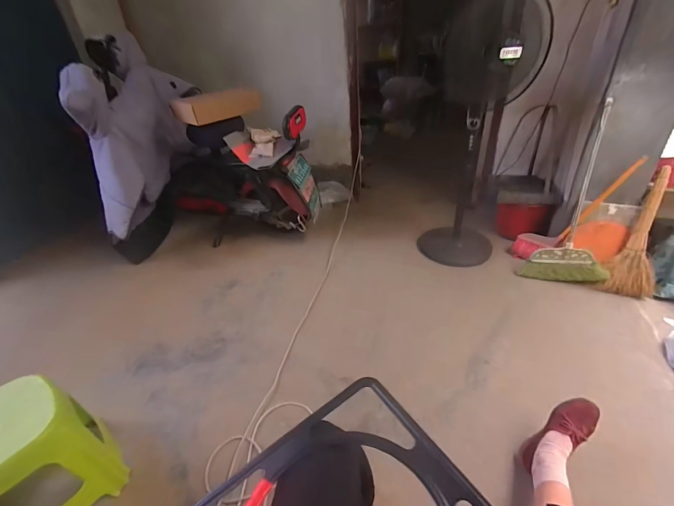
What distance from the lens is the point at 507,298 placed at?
1.463 meters

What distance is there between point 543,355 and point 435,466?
985mm

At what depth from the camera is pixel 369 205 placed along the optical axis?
2593mm

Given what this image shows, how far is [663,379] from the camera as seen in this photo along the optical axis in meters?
1.091

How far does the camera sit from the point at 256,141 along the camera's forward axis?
1659mm

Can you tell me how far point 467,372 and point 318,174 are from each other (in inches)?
62.47

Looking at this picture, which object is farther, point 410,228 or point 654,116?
point 410,228

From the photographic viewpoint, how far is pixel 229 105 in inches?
64.83

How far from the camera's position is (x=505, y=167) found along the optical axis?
1812mm

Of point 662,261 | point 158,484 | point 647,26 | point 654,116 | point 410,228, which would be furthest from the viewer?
point 410,228

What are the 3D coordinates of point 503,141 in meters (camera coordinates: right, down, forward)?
(0.911, -0.613, 1.796)

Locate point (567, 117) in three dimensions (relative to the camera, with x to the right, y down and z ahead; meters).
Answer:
(1.177, -0.688, 1.669)

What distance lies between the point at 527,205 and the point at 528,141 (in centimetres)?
34.5

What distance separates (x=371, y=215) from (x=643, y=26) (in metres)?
1.583

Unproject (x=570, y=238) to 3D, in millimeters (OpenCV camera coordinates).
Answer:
(1083, -68, 1518)

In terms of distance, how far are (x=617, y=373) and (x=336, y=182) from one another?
177.9cm

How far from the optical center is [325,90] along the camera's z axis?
86.27 inches

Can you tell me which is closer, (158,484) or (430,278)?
(158,484)

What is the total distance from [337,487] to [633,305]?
1.590 m

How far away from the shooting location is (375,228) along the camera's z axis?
2145 mm

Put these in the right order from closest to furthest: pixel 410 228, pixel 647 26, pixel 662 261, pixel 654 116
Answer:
1. pixel 647 26
2. pixel 654 116
3. pixel 662 261
4. pixel 410 228

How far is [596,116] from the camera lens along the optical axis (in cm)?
139.1
